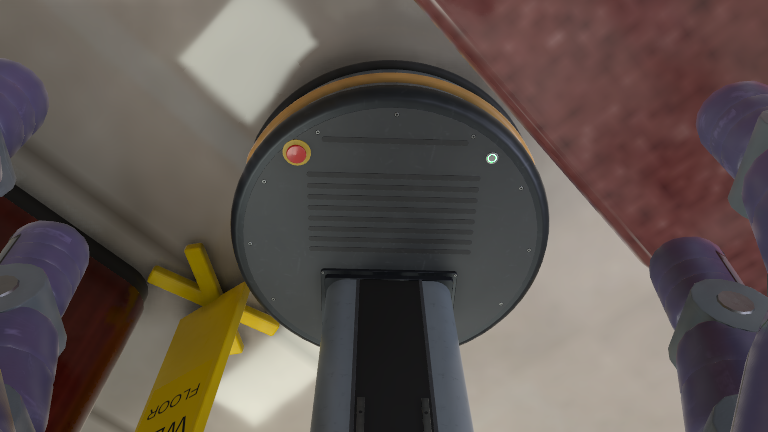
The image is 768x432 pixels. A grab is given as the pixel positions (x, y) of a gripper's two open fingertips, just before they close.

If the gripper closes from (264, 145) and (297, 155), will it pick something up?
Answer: No

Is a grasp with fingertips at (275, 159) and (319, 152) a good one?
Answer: Yes

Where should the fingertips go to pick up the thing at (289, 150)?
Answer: [[280, 147], [312, 157]]

